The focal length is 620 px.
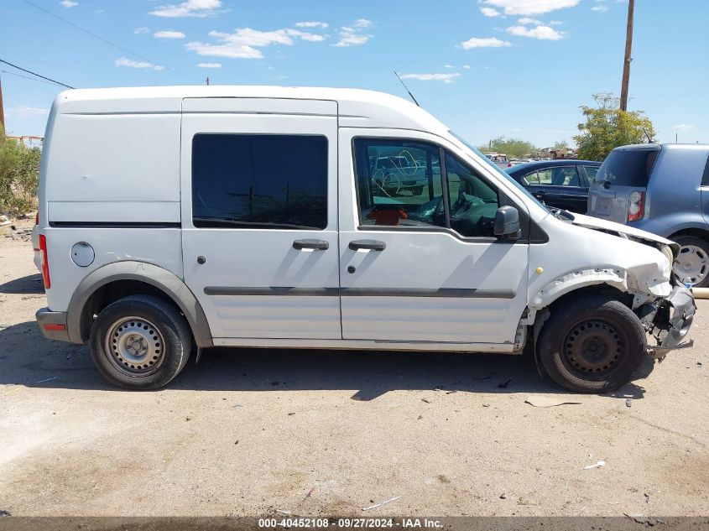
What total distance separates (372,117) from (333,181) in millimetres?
574

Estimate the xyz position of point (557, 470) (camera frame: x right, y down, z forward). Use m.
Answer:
(1.24, 1.25, 3.77)

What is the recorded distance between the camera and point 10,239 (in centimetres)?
1375

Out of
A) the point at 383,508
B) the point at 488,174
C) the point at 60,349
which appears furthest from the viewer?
the point at 60,349

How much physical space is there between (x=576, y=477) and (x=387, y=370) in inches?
82.2

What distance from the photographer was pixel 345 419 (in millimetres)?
4508

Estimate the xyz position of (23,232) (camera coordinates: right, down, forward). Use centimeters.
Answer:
(-796, -79, 1482)

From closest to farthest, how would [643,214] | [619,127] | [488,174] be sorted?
[488,174], [643,214], [619,127]

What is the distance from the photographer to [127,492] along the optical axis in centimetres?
358

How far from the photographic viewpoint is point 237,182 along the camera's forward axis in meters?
4.77

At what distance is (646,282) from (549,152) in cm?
4279

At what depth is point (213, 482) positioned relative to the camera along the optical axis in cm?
368

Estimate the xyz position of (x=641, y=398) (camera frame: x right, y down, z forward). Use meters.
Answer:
(2.26, 1.04, 4.86)

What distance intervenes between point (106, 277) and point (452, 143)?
2883mm

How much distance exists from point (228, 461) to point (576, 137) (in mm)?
23339

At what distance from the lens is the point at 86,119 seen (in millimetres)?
4785

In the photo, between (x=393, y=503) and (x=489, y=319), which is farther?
(x=489, y=319)

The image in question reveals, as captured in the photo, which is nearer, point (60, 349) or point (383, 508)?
point (383, 508)

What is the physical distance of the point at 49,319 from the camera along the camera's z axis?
5016 mm

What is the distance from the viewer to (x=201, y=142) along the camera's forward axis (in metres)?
4.75

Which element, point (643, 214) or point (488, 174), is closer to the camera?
point (488, 174)

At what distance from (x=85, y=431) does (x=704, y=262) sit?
23.9 ft

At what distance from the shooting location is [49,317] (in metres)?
5.02
